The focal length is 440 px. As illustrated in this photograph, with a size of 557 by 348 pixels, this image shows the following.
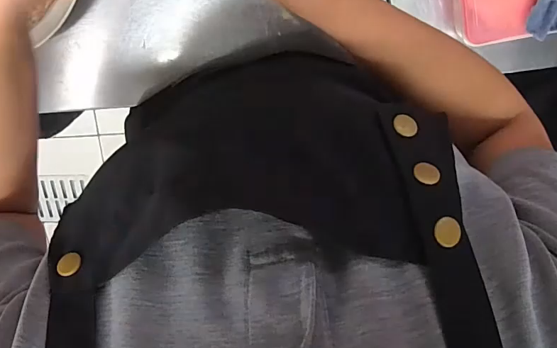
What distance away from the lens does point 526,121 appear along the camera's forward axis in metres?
0.34

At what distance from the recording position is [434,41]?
0.34m

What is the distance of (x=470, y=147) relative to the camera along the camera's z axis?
0.35 metres

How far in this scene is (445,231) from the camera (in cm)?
21.1

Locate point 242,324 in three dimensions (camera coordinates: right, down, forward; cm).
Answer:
(-1.3, 6.9, 19.0)

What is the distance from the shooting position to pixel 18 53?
0.25m

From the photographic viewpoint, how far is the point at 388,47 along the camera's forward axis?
332 mm

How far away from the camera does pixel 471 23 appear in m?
0.50

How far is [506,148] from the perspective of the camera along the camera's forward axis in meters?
0.34

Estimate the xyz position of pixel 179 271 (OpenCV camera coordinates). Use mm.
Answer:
(-47, 50, 212)

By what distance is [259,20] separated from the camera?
52.3 centimetres
